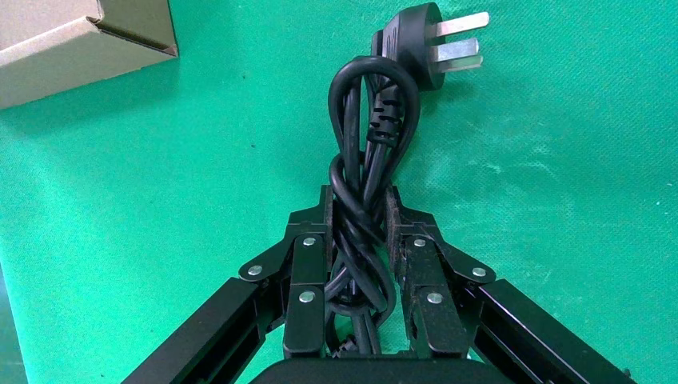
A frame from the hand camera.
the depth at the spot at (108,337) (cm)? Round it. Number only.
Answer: 27
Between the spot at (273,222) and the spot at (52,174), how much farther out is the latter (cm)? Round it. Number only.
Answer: 5
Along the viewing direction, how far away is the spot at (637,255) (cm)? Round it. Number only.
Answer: 15
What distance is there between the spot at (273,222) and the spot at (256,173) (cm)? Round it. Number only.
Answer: 3
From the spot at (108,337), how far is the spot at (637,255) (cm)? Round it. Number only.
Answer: 34
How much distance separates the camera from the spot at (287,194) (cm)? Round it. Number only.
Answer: 20
